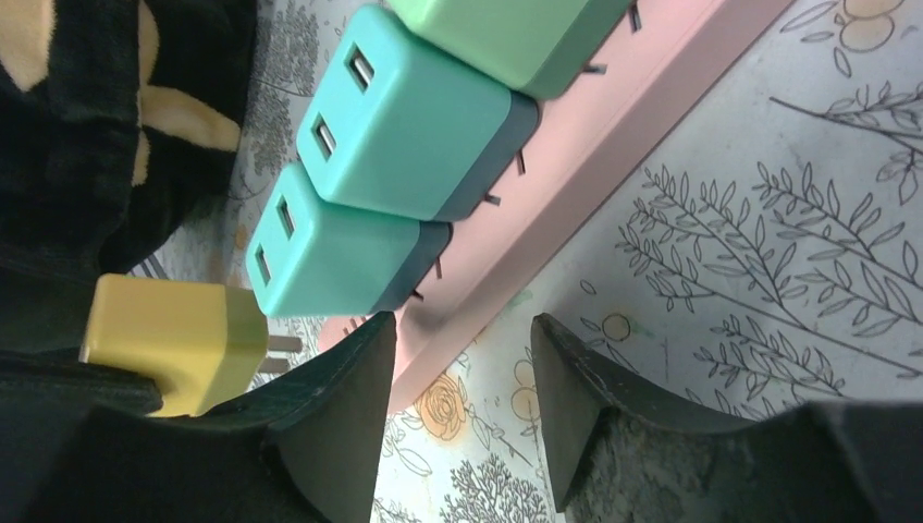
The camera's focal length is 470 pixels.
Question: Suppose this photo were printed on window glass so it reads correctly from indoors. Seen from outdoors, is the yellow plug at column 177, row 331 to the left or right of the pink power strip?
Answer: right

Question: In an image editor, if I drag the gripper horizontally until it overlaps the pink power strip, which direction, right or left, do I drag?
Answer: right

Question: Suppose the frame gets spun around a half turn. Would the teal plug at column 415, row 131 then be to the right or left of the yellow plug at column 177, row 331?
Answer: left

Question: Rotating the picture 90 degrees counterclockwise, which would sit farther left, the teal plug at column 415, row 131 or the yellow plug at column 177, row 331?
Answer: the teal plug

